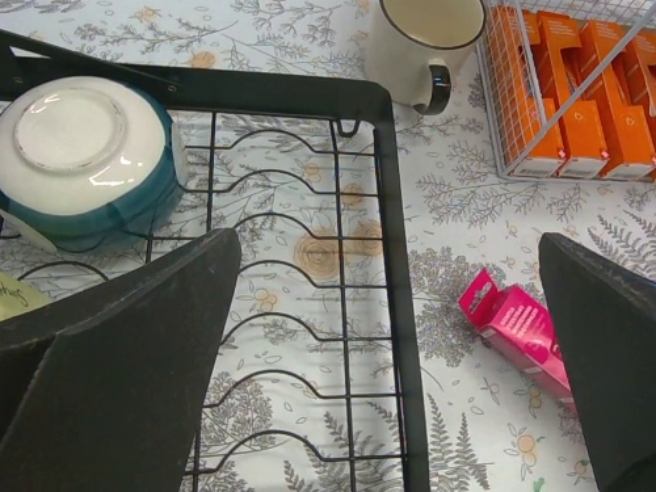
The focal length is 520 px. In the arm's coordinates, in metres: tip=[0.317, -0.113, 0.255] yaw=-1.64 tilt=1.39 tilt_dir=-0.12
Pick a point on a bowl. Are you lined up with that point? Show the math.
Bowl: pixel (85, 158)
Going straight down, the gripper lands at: (301, 371)
Offset right in the image ≈ -0.139 m
Offset up in the image ≈ 0.094 m
Image right, in the arm's axes = (cos(yaw), sin(yaw)) = (cos(-1.64), sin(-1.64)) = (-0.069, -0.998)
Image up, in the arm's axes = (-sin(yaw), cos(yaw)) = (0.998, -0.069)
Move = offset right * image right + offset up * image up = -0.139 * (-0.069, -0.998) + 0.094 * (0.998, -0.069) = (0.103, 0.132) m
Goal = tip + move = (0.317, -0.113) + (0.103, 0.132) = (0.420, 0.019) m
Length of the move = sqrt(0.103^2 + 0.132^2) = 0.167 m
Lined up (within 0.02 m)? 0.167 >= 0.02, so no
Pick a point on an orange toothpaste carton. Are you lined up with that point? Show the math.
Orange toothpaste carton: pixel (558, 49)
Going straight down, the gripper lands at: (301, 371)
Offset right in the image ≈ 0.204 m
Offset up in the image ≈ 0.284 m
Image right, in the arm's axes = (cos(yaw), sin(yaw)) = (cos(-1.64), sin(-1.64)) = (-0.069, -0.998)
Image up, in the arm's axes = (-sin(yaw), cos(yaw)) = (0.998, -0.069)
Move = offset right * image right + offset up * image up = 0.204 * (-0.069, -0.998) + 0.284 * (0.998, -0.069) = (0.269, -0.223) m
Goal = tip + move = (0.317, -0.113) + (0.269, -0.223) = (0.586, -0.336) m
Length of the move = sqrt(0.269^2 + (-0.223)^2) = 0.349 m
Lined up (within 0.02 m)? 0.349 >= 0.02, so no
